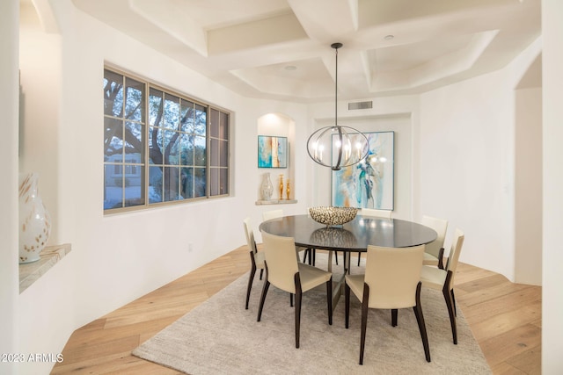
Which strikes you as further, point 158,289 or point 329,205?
point 329,205

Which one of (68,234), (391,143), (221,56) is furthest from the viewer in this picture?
(391,143)

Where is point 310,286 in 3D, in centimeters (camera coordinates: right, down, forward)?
(23, 78, 226)

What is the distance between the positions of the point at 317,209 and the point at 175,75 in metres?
2.24

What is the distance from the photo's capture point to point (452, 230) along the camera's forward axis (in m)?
4.28

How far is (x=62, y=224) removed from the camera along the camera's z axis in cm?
207

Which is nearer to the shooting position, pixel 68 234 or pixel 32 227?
pixel 32 227

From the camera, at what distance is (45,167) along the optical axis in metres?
2.00

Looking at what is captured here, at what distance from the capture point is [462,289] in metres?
3.15

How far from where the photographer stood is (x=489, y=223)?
378cm

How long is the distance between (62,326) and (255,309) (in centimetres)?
144

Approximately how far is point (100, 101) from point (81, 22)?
61 centimetres

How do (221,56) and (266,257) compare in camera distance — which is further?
(221,56)

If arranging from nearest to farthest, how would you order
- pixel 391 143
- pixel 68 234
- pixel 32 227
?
pixel 32 227
pixel 68 234
pixel 391 143

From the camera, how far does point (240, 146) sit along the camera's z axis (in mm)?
4742

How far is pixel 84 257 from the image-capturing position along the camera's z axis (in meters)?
2.35

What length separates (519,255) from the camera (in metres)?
3.33

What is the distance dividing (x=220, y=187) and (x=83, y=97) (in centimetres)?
241

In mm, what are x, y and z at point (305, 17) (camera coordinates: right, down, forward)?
(202, -1425, 2406)

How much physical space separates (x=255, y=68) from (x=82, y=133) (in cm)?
277

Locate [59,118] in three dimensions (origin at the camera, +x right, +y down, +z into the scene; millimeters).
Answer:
(-1546, -484, 2006)

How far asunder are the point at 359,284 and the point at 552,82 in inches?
63.7

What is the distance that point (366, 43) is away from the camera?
9.50 feet
